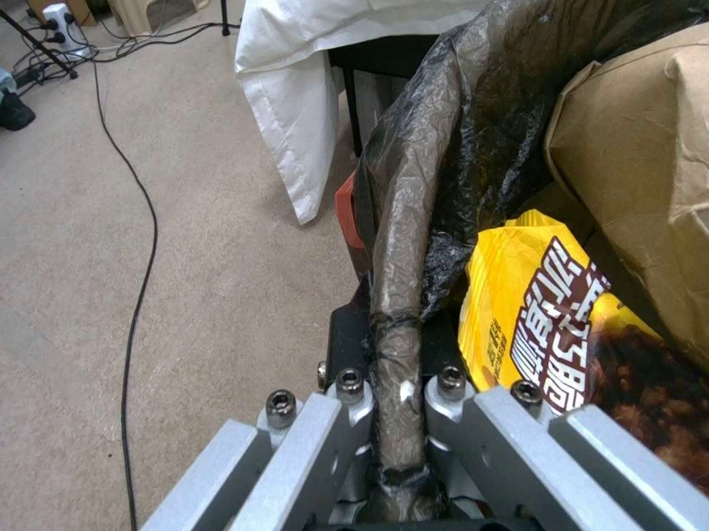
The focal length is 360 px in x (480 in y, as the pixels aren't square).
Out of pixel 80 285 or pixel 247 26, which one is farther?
pixel 80 285

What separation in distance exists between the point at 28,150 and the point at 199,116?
569 mm

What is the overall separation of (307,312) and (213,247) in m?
0.277

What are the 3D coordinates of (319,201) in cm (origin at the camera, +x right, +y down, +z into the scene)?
(-7.5, -10.6, 78.6)

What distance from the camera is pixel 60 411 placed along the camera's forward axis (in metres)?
0.632

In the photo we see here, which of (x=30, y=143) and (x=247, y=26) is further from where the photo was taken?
(x=30, y=143)

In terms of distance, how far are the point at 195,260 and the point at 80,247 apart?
32.3 centimetres

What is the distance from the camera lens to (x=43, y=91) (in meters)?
1.393

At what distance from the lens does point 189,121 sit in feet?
3.662

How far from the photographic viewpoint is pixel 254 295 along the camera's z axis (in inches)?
28.13

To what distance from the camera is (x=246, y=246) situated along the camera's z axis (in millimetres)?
788

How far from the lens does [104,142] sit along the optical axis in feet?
3.655

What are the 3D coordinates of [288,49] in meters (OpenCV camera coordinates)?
(-0.112, -0.279, 0.617)

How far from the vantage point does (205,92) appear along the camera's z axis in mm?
1199

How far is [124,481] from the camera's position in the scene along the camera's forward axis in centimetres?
55.3

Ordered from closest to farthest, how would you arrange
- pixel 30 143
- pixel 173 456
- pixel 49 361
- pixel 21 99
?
pixel 173 456 → pixel 49 361 → pixel 30 143 → pixel 21 99

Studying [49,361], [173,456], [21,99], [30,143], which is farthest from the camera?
[21,99]

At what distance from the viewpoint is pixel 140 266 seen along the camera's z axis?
2.620ft

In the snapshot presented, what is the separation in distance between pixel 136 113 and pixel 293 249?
81.7 cm

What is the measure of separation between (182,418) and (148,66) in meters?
1.205

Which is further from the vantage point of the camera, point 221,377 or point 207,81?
point 207,81

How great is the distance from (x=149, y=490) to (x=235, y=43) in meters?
1.248

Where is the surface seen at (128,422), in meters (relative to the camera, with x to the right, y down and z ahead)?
(-0.381, 0.198, 0.603)
